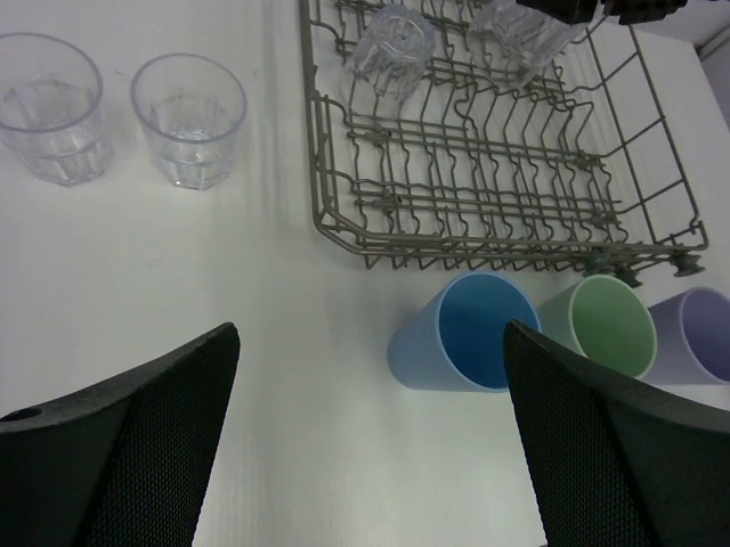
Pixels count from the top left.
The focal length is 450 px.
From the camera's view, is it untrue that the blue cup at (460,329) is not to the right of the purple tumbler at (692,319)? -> No.
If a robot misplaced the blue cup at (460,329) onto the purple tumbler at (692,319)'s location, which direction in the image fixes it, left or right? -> Left.
